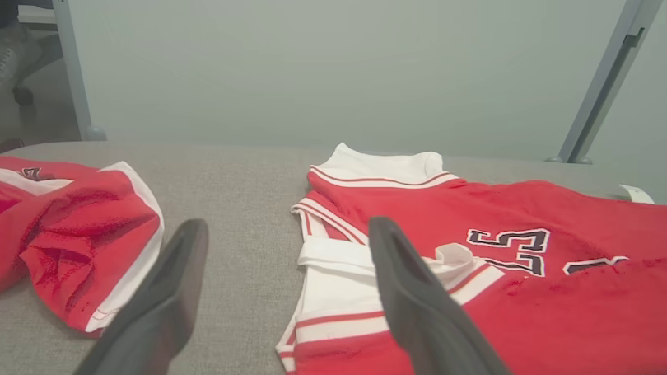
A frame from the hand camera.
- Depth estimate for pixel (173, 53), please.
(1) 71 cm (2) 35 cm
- (1) 71 cm
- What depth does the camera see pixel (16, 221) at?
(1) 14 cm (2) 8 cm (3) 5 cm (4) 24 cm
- (4) 24 cm
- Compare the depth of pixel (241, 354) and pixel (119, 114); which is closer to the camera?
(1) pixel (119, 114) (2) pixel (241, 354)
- (2) pixel (241, 354)
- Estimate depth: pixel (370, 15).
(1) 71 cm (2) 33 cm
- (1) 71 cm
